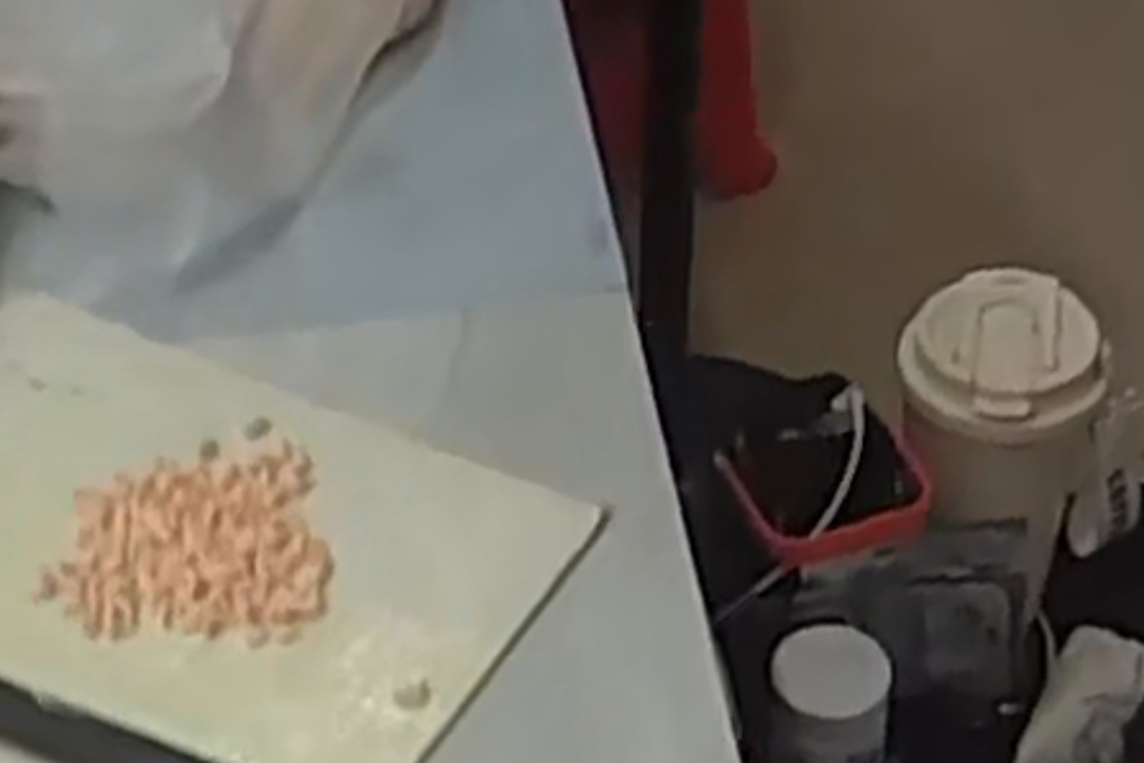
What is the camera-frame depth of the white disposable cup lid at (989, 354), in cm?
78.3
